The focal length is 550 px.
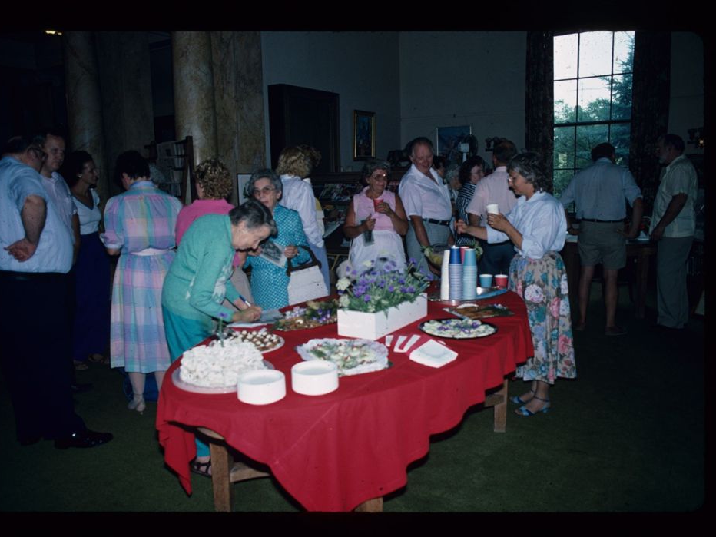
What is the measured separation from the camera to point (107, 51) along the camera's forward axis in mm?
7507

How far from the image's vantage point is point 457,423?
2.35 meters

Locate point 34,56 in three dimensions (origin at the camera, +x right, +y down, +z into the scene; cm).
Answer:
(-584, -383, 981)

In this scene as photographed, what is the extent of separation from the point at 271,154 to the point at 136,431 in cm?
511

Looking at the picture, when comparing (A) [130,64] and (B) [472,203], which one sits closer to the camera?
(B) [472,203]

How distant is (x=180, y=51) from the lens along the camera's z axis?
5945 mm

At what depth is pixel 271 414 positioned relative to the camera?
6.21ft

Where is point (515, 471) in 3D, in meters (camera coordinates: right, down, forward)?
(0.88, 1.13, 3.09)

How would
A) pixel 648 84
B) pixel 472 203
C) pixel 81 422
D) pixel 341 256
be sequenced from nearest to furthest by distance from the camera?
1. pixel 81 422
2. pixel 472 203
3. pixel 341 256
4. pixel 648 84

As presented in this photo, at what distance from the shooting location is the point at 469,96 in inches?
436

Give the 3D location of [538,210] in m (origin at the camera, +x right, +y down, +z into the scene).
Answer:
(1.14, -0.36, 3.48)

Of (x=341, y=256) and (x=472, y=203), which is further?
(x=341, y=256)

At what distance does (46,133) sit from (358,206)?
2.40 metres

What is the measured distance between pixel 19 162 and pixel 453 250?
2.57 metres

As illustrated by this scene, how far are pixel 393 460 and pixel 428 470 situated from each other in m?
1.13

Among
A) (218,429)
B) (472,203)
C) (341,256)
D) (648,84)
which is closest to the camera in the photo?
(218,429)

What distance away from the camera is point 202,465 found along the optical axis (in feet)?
9.90

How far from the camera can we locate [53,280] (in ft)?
10.5

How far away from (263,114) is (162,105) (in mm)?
4269

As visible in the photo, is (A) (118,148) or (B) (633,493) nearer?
(B) (633,493)

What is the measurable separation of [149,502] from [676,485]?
9.07ft

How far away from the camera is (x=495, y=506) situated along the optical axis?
2.77 metres

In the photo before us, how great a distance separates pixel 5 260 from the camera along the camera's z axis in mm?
3062
